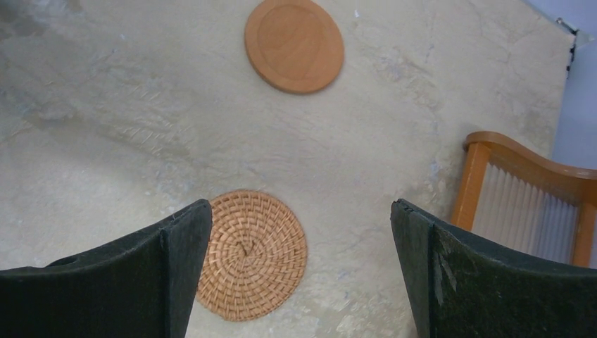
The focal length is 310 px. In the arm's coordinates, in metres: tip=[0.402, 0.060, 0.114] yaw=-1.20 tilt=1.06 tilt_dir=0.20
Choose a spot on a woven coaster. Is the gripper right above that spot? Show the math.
Woven coaster: at (255, 258)
Going straight down, the gripper lands at: (265, 210)
Offset right in the image ≈ -0.007 m
Offset up in the image ≈ -0.037 m
Image right, in the arm's axes = (cos(yaw), sin(yaw)) = (cos(-1.20), sin(-1.20)) = (0.362, -0.932)
Image up, in the arm's axes = (-sin(yaw), cos(yaw)) = (0.932, 0.362)
Move = offset right × image right + offset up × image up = -0.007 × (0.362, -0.932) + (-0.037) × (0.932, 0.362) = (-0.037, -0.007) m
Target = tip + move = (0.402, 0.060) + (-0.037, -0.007) = (0.365, 0.053) m
Distance to move = √((-0.037)² + (-0.007)²) = 0.038 m
Lined up (within 0.02 m)? 0.038 ≥ 0.02, so no
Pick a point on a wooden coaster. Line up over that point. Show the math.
Wooden coaster: at (293, 38)
Going straight down, the gripper lands at: (265, 210)
Offset right in the image ≈ 0.020 m
Offset up in the image ≈ 0.151 m
Image right, in the arm's axes = (cos(yaw), sin(yaw)) = (cos(-1.20), sin(-1.20)) = (0.362, -0.932)
Image up, in the arm's axes = (-sin(yaw), cos(yaw)) = (0.932, 0.362)
Move = offset right × image right + offset up × image up = 0.020 × (0.362, -0.932) + 0.151 × (0.932, 0.362) = (0.148, 0.036) m
Target = tip + move = (0.402, 0.060) + (0.148, 0.036) = (0.550, 0.096) m
Distance to move = √(0.148² + 0.036²) = 0.152 m
Lined up to begin with (within 0.02 m)? 0.152 ≥ 0.02, so no
